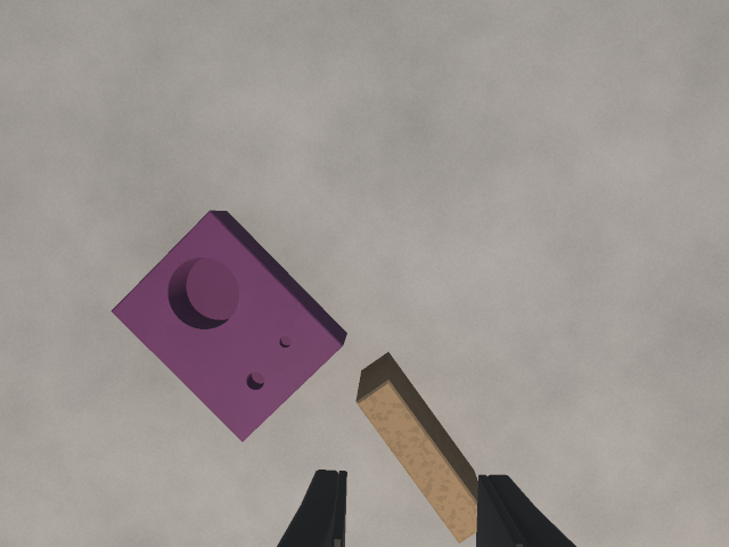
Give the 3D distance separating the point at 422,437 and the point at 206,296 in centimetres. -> 10.1 cm
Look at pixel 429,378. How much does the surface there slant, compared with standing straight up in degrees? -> 90 deg
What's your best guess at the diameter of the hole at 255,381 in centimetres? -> 0.7 cm
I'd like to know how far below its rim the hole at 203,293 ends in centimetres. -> 2.0 cm
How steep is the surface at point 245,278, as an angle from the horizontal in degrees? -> 0 deg
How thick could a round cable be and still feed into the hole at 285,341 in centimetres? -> 0.4 cm
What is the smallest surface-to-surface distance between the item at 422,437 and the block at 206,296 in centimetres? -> 1.5 cm
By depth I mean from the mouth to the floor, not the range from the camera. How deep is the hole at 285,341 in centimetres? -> 0.4 cm
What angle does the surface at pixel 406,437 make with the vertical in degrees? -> 90 deg
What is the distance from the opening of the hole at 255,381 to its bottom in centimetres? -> 0.9 cm
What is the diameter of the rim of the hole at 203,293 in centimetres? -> 2.6 cm
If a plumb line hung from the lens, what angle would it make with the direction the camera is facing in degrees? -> 6 deg
